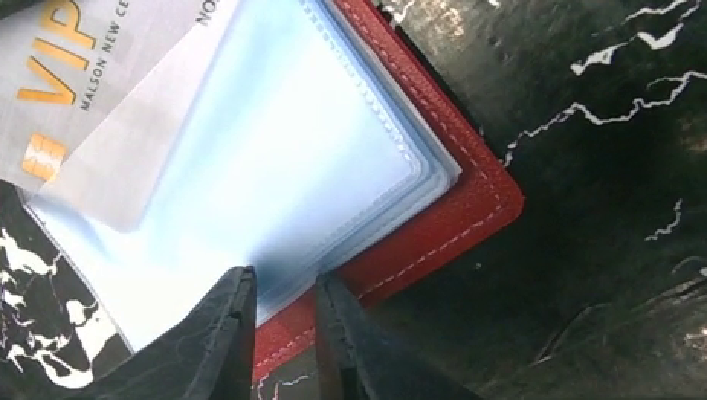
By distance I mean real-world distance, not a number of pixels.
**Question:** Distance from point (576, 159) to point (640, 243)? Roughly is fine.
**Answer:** 20 mm.

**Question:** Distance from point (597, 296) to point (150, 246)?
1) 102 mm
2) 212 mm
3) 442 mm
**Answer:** 1

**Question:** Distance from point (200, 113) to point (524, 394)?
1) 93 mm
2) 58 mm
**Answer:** 1

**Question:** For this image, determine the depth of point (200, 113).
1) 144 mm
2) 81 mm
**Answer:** 1

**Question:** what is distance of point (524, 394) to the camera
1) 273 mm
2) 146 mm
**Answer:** 2

